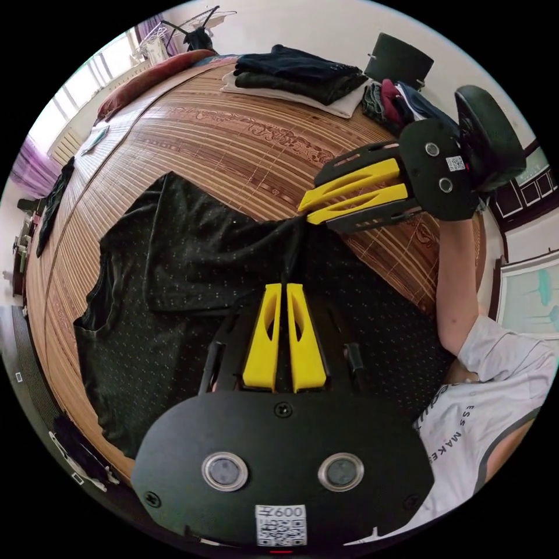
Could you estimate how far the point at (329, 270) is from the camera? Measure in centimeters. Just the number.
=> 21.9
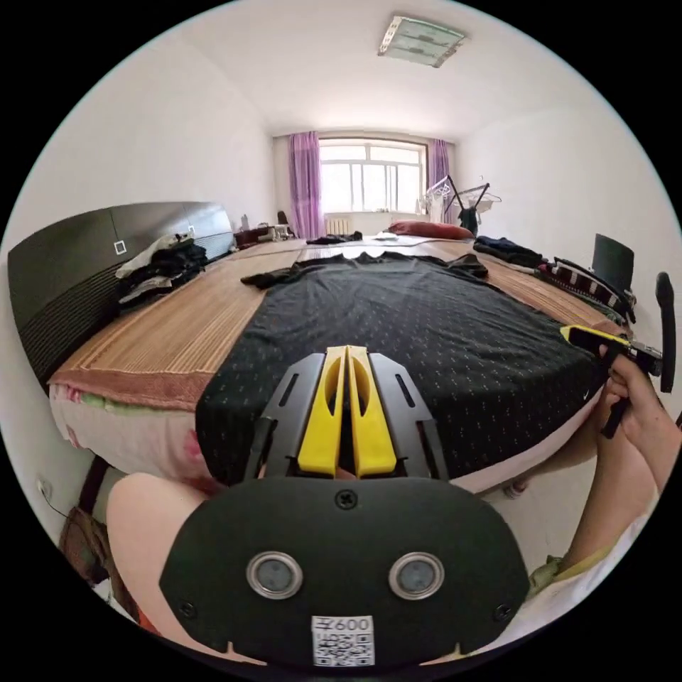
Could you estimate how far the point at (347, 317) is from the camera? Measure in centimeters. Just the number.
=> 30.6
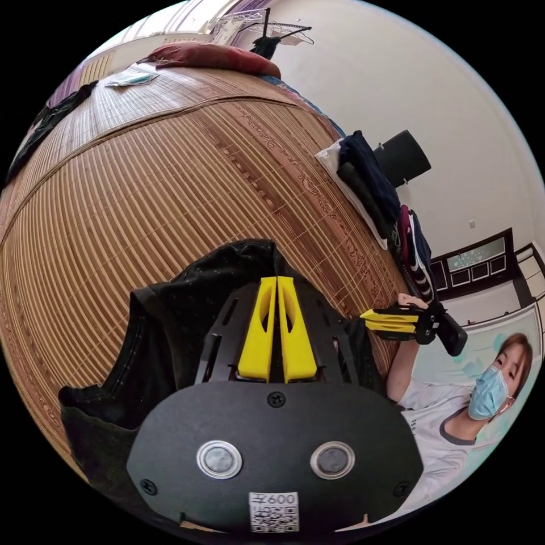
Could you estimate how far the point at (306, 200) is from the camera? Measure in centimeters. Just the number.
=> 28.1
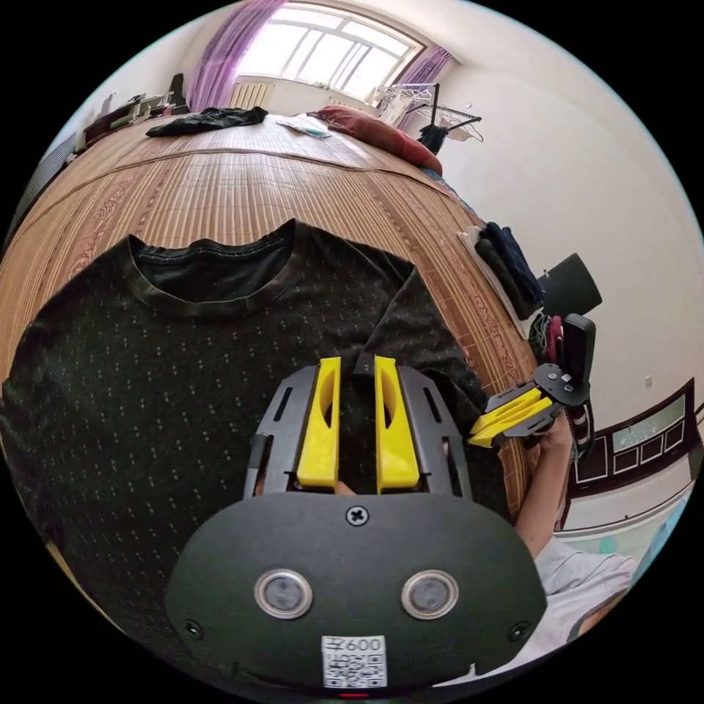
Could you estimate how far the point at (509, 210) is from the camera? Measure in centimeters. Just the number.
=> 158.3
